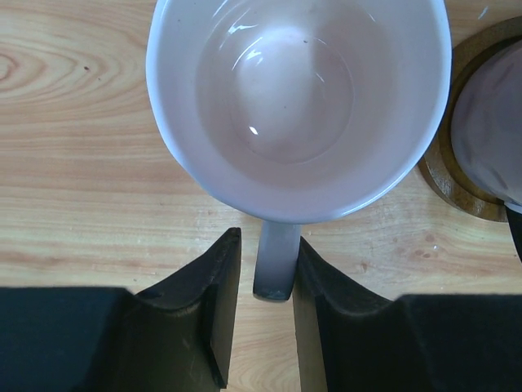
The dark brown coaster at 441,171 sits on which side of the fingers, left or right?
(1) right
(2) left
(1) right
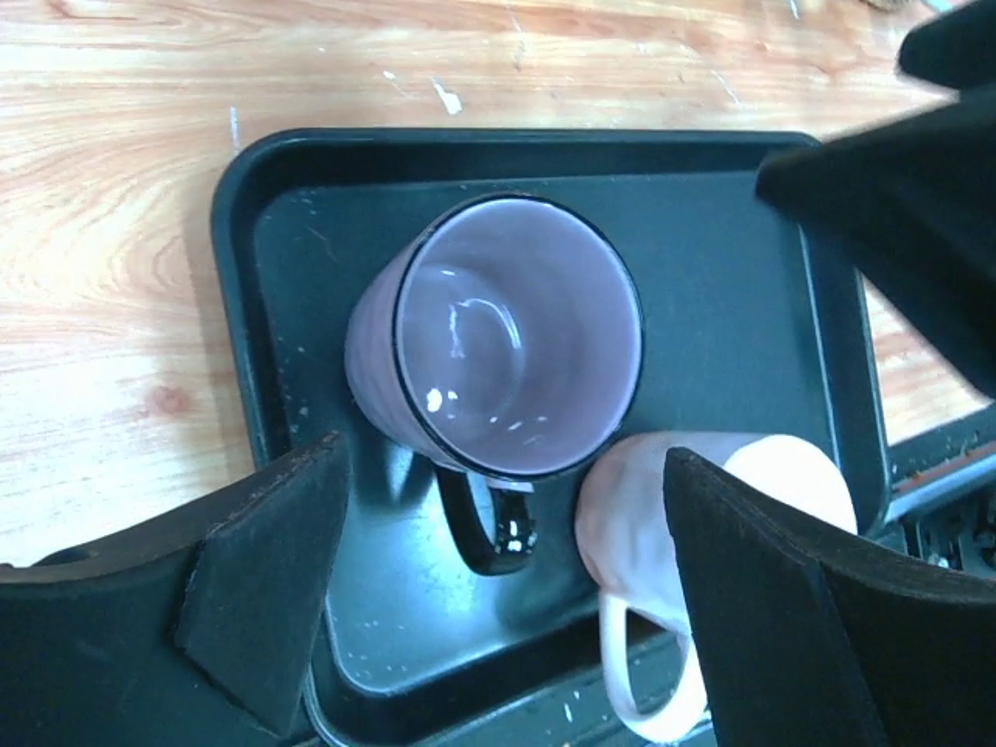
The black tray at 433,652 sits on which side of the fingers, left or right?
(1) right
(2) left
(2) left
